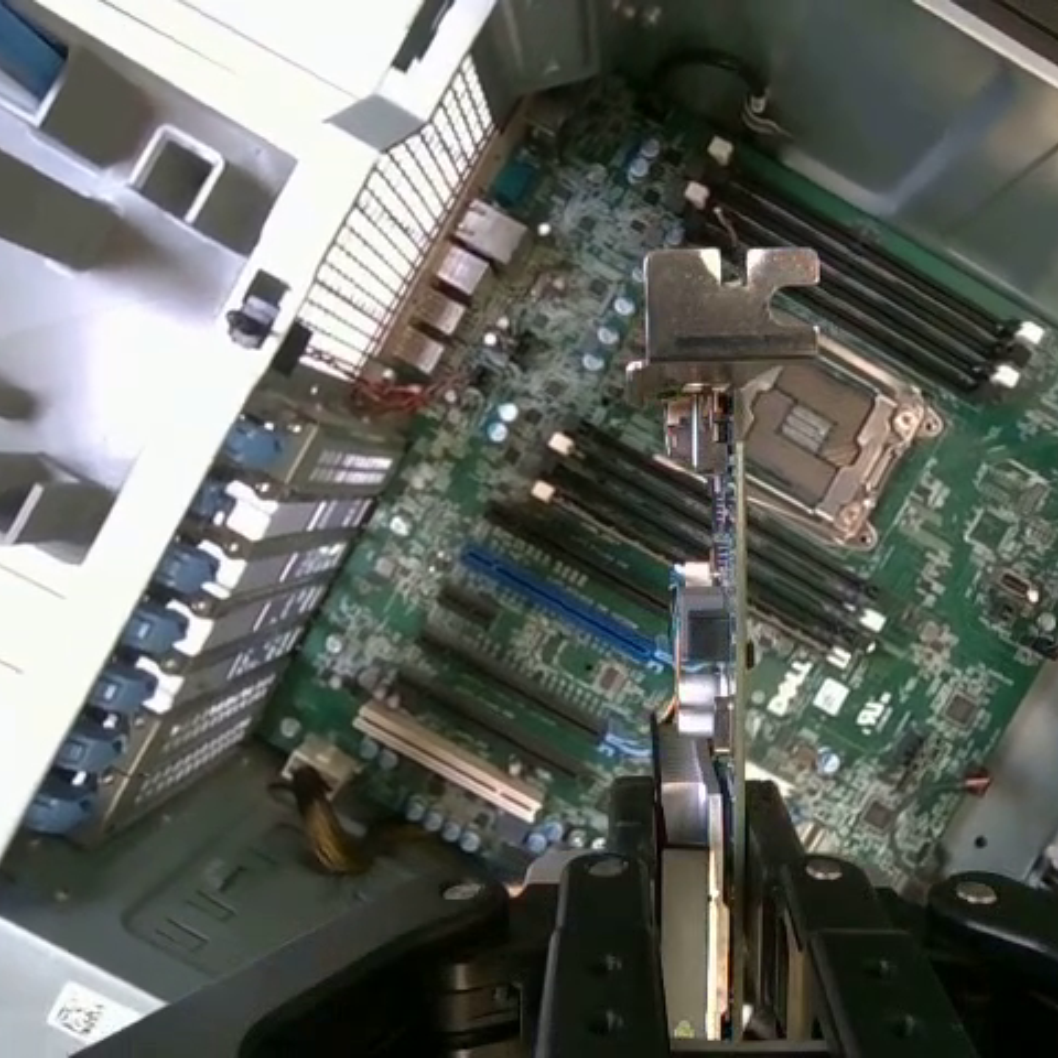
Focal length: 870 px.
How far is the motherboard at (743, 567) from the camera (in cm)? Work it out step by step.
Actual size ≈ 28.6 cm
Edges: (425, 404), (1015, 708)
Apparent size = √((1015 - 425)² + (708 - 404)²) = 664 px
Depth = focal length × actual size / apparent size = 870 × 28.6 / 664 = 37.5 cm
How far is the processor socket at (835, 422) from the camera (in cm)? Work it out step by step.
Actual size ≈ 7.4 cm
Edges: (784, 512), (871, 361)
Apparent size = √((871 - 784)² + (512 - 361)²) = 174 px
Depth = focal length × actual size / apparent size = 870 × 7.4 / 174 = 37.0 cm
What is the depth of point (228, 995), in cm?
8.5
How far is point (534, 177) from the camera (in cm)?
36.0
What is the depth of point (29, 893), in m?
0.24
